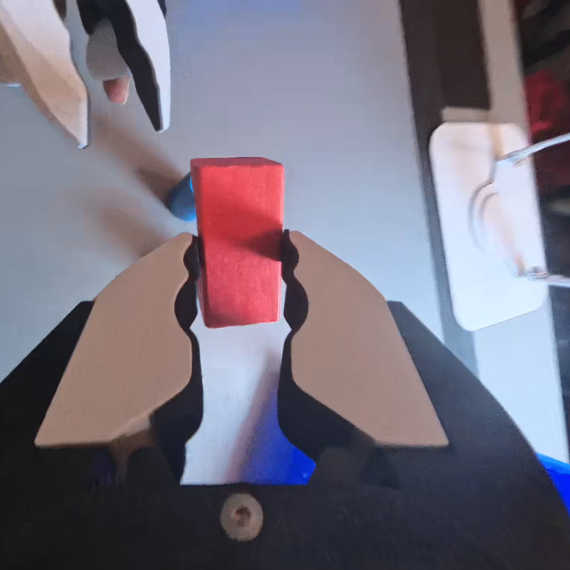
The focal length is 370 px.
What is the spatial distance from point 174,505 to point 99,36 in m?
0.230

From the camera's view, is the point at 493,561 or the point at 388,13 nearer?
the point at 493,561

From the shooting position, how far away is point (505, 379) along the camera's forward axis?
464 millimetres

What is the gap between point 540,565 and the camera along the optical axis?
5.5cm

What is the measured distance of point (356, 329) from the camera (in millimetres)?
89

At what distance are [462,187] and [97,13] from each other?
1.255ft

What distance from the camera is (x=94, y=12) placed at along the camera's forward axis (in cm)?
17.4

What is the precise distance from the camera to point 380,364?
3.19 inches

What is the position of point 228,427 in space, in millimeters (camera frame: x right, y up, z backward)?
(-47, -110, -290)

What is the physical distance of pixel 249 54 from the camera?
292 millimetres

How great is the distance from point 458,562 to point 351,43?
40.1 cm

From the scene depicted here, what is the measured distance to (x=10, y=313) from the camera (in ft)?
0.693

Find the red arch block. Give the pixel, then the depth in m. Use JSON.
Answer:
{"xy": [238, 239], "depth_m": 0.127}

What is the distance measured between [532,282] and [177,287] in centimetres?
50.3

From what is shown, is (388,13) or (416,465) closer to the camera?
(416,465)

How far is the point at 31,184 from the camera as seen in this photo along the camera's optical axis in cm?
21.4

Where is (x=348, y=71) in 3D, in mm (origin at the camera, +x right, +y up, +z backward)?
(57, 205, -345)
